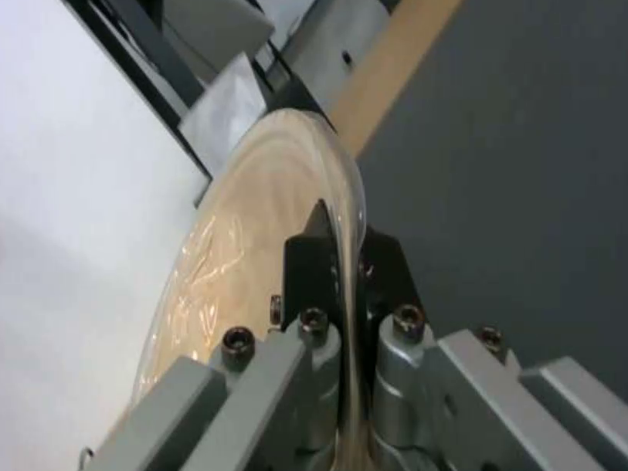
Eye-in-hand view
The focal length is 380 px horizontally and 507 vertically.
| distance camera to point [599, 352] | 143 mm |
| which farther point [601, 145] vs point [544, 132] | point [544, 132] |
| depth at the bowl at [263, 237] | 186 mm |
| nearer item, point [125, 200] vs point [205, 291] | point [205, 291] |
| distance the bowl at [263, 237] to point [544, 132] | 176 mm |
| estimated depth of point [211, 464] | 61 mm |
| depth to point [359, 108] | 538 mm |
